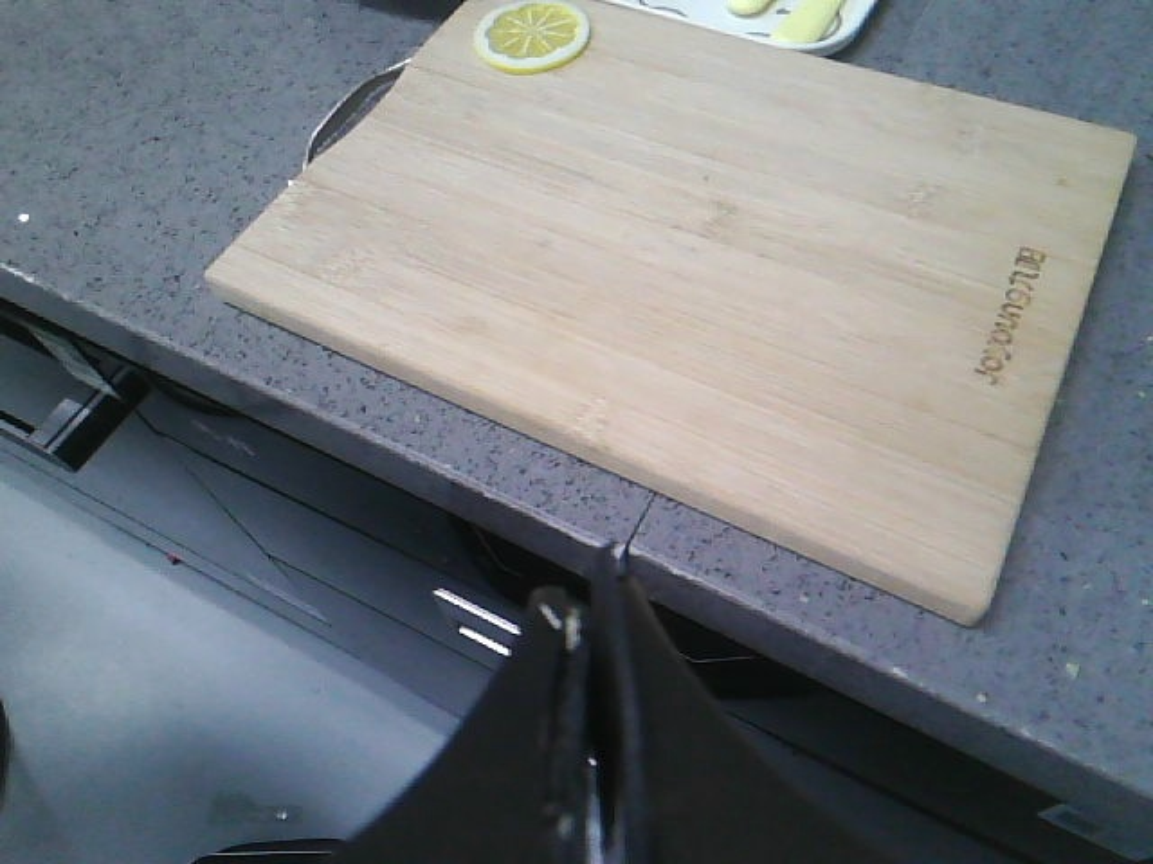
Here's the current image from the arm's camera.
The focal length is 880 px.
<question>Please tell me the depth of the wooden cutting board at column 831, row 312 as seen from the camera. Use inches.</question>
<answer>13.5 in</answer>
